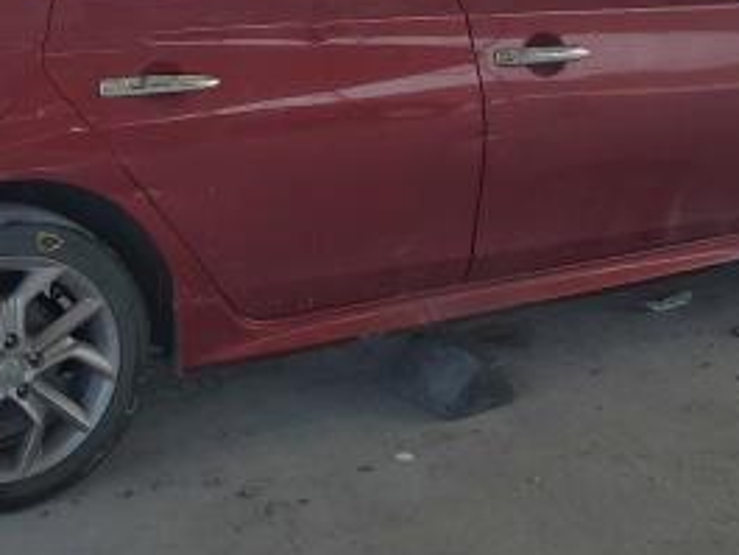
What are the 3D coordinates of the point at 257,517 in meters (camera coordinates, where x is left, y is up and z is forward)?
(0.26, -0.55, 3.26)

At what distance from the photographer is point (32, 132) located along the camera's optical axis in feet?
9.70

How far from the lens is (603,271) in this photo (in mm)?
3922

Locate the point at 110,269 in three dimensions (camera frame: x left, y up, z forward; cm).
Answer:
(60, 2, 317)

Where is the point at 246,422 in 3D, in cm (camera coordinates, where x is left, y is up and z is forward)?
(33, -38, 373)

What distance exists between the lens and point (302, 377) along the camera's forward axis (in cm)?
400

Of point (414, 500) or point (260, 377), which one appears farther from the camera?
point (260, 377)

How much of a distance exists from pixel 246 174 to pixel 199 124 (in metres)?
0.18

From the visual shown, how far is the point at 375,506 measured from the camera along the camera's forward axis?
10.8ft

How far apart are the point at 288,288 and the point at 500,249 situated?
24.1 inches

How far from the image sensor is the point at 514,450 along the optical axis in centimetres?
358

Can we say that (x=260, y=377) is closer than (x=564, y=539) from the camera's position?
No

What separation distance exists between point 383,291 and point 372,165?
362 mm

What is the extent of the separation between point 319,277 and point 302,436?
1.48 ft

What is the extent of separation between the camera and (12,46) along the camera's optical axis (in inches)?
115

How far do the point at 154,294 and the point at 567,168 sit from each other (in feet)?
3.75

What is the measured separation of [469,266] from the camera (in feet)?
12.1

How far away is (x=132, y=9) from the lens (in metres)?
3.07

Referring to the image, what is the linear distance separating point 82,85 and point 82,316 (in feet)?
1.80

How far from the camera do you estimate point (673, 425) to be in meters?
3.73

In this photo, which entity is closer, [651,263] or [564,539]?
[564,539]
